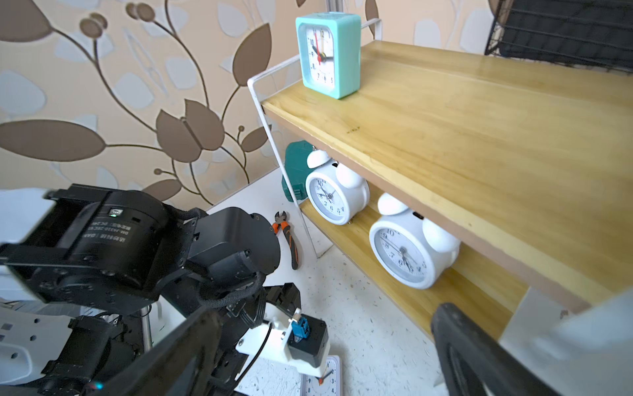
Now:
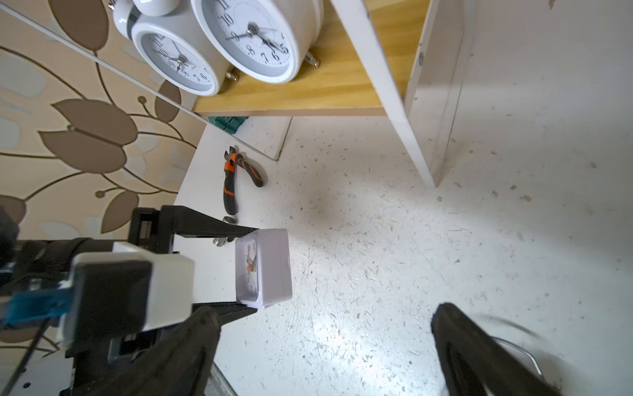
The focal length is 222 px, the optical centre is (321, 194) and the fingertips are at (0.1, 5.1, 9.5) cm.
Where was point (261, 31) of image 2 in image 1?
[406, 254]
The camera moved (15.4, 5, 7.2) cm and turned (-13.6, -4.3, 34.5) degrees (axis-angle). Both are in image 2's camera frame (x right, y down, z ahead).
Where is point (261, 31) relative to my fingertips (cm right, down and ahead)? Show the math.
Same point in image 1: (406, 254)
Lens distortion: small
Without the rotation = (406, 254) rotated by (13.6, 4.3, -34.5) degrees = (428, 139)
Disparity in x = 428 - 261 = 167 px
Pixels from centre = 428 - 321 = 107 px
Depth = (focal length × move right - pixels from centre × move ahead) / disparity = (222 × 15.4 - 107 × 7.2) / 167 = (3418.8 - 770.4) / 167 = 2648.4 / 167 = 15.9 cm
Right of the camera ≈ -4.4 cm
Down from the camera ≈ -10.9 cm
Offset = (right, down, depth) - fingertips = (-4.4, -10.9, 15.9) - (0.1, 5.1, 9.5) = (-4.5, -16.0, 6.4) cm
Between the fingers? no
